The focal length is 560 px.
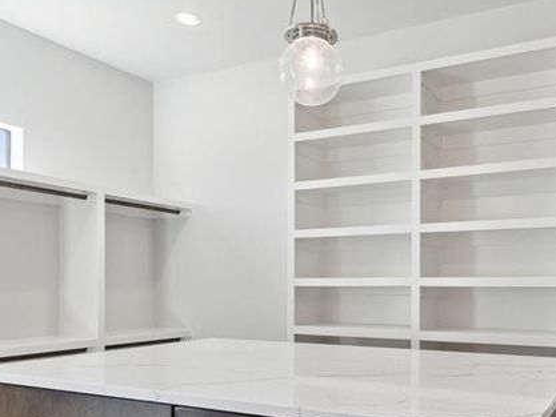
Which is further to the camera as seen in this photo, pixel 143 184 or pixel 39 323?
pixel 143 184

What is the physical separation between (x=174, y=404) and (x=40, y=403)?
17.4 inches

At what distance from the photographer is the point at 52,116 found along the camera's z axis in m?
3.89

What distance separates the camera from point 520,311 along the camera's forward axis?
282cm

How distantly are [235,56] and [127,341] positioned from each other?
199cm

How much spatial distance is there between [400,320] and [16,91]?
2.63 metres

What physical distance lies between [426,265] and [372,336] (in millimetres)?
473

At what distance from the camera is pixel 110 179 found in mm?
4212

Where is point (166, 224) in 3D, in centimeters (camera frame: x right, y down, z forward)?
(-80, 14, 441)

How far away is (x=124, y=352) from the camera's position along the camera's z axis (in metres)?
2.00

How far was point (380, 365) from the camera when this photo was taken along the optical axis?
159 cm

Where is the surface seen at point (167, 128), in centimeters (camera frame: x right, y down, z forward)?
(-79, -57, 451)

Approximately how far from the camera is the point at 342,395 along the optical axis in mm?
1155

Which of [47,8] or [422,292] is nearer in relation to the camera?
[422,292]

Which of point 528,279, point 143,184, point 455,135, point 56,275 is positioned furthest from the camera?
point 143,184

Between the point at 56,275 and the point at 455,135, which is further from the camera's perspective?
the point at 56,275

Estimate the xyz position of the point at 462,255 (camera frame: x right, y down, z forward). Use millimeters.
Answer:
(1037, 262, 3035)

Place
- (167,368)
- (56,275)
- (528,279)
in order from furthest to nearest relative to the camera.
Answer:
(56,275) → (528,279) → (167,368)

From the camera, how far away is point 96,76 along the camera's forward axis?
421cm

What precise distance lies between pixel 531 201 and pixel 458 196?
40 centimetres

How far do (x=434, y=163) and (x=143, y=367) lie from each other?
2.07 m

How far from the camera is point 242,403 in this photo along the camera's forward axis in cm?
113

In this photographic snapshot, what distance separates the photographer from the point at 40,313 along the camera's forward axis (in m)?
3.64
